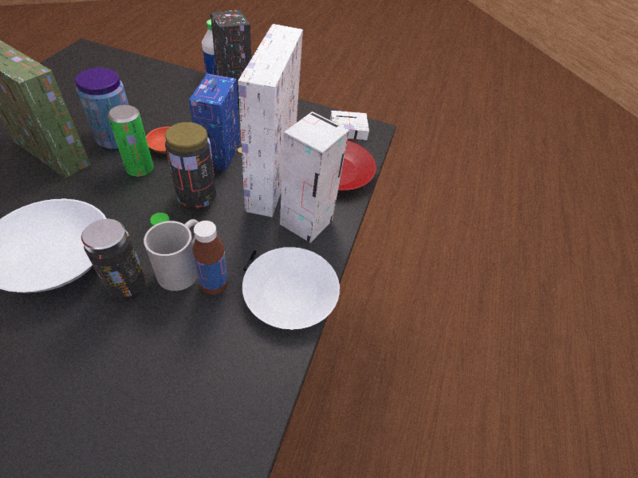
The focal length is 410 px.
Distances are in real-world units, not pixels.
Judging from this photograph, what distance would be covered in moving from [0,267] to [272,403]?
474 millimetres

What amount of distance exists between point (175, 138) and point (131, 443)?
45.5 centimetres

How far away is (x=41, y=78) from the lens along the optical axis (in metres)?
0.674

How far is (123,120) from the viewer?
0.724 m

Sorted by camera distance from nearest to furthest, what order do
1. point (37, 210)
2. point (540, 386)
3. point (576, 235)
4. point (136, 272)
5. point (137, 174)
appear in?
point (136, 272) < point (37, 210) < point (137, 174) < point (540, 386) < point (576, 235)

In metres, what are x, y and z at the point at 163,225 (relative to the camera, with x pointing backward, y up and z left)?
(-0.640, 0.020, 0.240)

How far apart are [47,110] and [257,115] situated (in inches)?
15.05

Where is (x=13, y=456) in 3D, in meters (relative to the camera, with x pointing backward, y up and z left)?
(-0.502, -0.264, 0.371)

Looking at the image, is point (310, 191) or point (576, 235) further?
point (576, 235)

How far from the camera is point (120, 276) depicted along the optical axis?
1.990 ft

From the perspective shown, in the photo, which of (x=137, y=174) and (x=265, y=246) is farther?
(x=137, y=174)

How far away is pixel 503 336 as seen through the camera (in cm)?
167.9

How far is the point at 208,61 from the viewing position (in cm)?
99.7

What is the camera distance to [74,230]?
28.14 inches

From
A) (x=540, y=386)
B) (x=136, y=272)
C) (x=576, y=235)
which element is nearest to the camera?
(x=136, y=272)

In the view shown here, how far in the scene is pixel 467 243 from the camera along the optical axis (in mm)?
1986

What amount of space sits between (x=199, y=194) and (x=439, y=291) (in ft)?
4.289

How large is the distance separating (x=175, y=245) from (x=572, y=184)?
240.0cm

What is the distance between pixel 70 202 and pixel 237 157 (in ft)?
1.086

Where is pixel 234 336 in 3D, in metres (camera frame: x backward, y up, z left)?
(-0.629, -0.149, 0.129)

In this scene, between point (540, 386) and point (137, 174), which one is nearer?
point (137, 174)

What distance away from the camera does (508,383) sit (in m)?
1.552

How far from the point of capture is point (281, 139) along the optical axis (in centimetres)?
71.5
